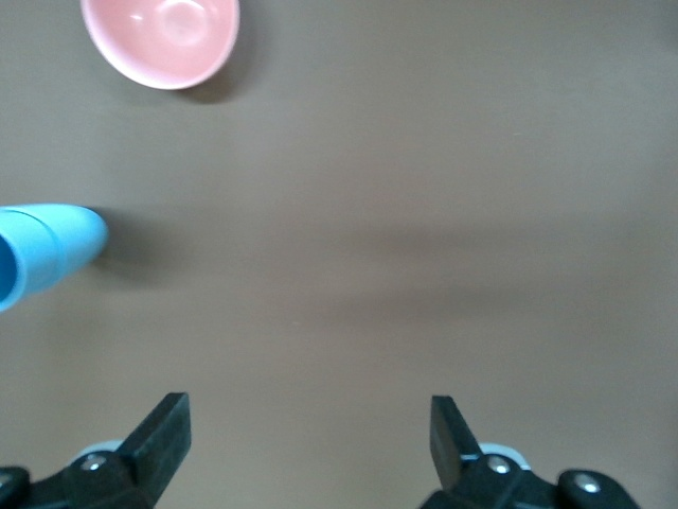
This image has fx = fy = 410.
How far off is pixel (x=420, y=353) from whoever took this picture?
~516 mm.
Give me the range from the camera to pixel (x=100, y=29).
~375 mm.
What distance separates pixel (x=204, y=190) from the camera?
~459 mm.
So how far away from us is pixel (x=616, y=220) in this picture?
~486 mm.
